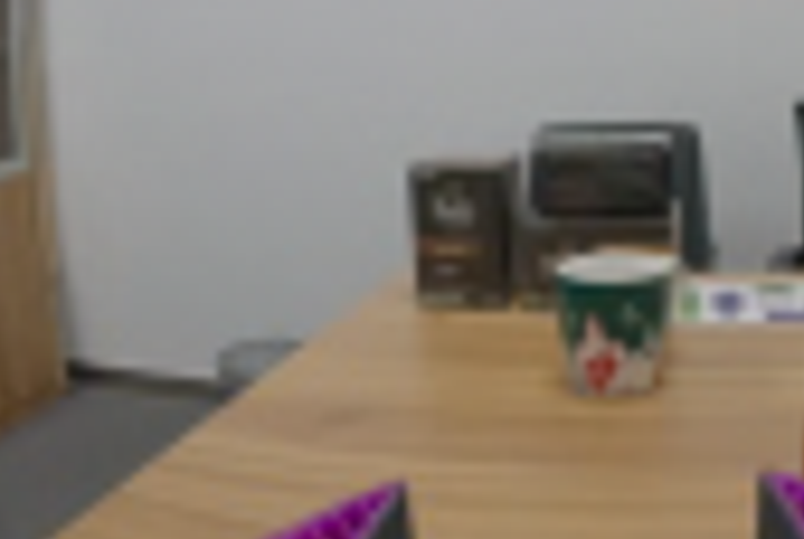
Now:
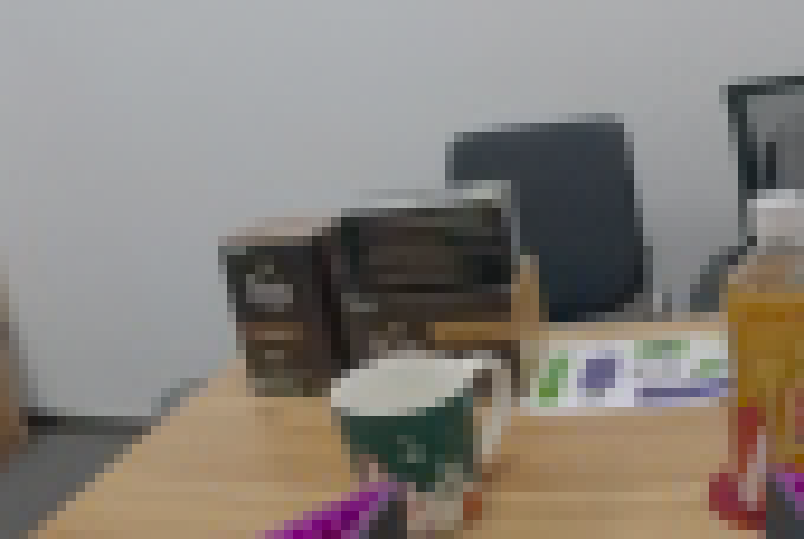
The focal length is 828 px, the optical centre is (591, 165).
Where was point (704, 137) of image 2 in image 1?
[772, 147]
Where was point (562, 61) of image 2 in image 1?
[641, 69]
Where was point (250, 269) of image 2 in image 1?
[437, 191]
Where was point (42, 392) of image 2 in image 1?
[86, 344]
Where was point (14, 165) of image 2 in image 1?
[89, 119]
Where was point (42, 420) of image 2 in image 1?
[83, 372]
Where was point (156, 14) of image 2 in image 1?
out of view
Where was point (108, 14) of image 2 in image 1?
out of view
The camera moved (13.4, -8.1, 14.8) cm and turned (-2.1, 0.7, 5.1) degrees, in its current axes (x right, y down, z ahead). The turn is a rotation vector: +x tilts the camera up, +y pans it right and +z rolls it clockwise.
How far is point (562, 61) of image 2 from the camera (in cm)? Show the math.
In image 1: (641, 69)
Lens distortion: small
With the camera's turn undone = (641, 69) rotated by (2.1, -0.7, -5.1) degrees = (621, 35)
Shift in x = 621 - 562 = 59 px
Pixels from centre = 621 - 591 = 30 px
Depth = (focal length · move right - pixels from centre · move ahead) / shift = (828 · 13.4 - 30 · 14.8) / 59 = (11095.2 - 444) / 59 = 10651.2 / 59 = 180.5 cm
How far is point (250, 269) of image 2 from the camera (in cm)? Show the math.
In image 1: (437, 191)
Lens distortion: too large to triangulate
Depth ≈ 67.8 cm
